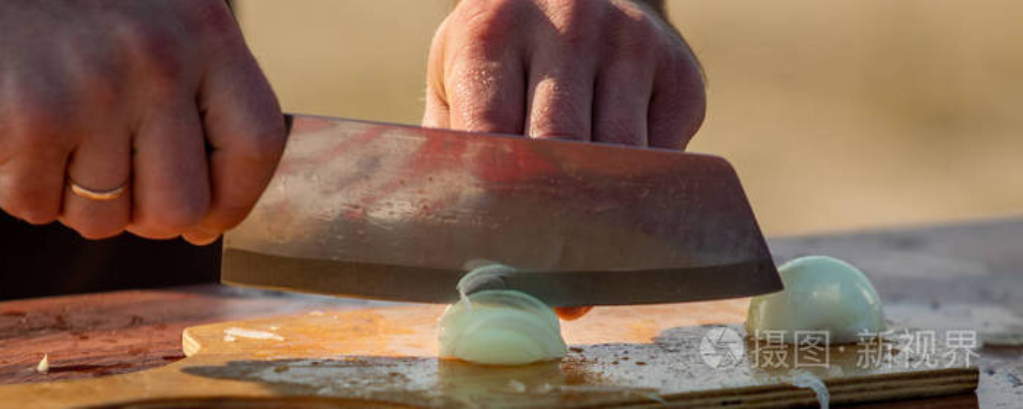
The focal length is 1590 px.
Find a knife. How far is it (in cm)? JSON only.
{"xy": [497, 216], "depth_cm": 53.2}
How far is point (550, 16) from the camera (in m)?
0.62
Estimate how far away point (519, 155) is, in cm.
52.8
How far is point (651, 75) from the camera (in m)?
0.62
